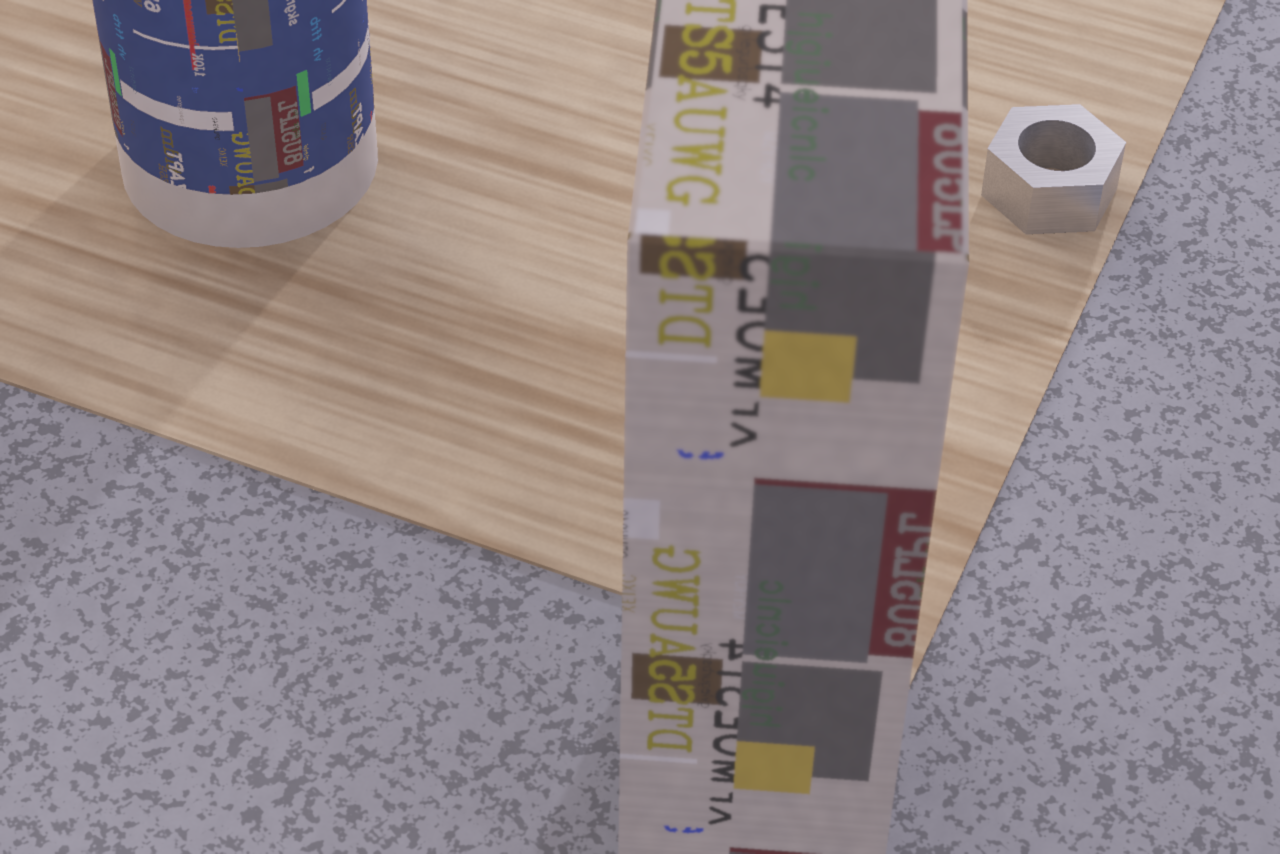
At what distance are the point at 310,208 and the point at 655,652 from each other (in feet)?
0.72

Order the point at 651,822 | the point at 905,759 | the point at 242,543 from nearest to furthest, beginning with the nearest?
the point at 651,822, the point at 905,759, the point at 242,543

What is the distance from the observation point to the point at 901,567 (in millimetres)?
359

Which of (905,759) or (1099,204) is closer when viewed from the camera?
(905,759)

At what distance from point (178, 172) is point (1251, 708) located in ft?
0.78

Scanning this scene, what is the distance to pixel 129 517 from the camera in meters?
0.52

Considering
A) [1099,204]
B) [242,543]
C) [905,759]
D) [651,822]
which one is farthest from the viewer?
[1099,204]

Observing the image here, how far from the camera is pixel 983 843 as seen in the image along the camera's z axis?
47.3 centimetres

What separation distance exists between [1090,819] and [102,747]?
0.17 metres

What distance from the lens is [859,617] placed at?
367mm

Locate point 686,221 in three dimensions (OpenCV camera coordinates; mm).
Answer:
(5, -24, 321)

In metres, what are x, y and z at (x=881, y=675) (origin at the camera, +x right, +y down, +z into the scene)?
(0.033, 0.034, 0.376)

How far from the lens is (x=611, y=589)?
1.673ft

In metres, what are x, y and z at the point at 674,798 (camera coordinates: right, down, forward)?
(0.005, 0.054, 0.401)

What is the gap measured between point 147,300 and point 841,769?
0.739 ft

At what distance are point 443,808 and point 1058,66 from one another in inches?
9.45

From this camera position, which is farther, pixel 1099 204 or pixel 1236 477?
pixel 1099 204

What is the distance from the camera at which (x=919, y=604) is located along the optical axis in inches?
14.33

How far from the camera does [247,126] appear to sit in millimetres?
547

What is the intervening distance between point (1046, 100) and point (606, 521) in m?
0.16

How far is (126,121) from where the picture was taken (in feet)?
1.83

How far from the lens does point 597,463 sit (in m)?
0.53

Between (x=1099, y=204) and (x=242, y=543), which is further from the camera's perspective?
(x=1099, y=204)
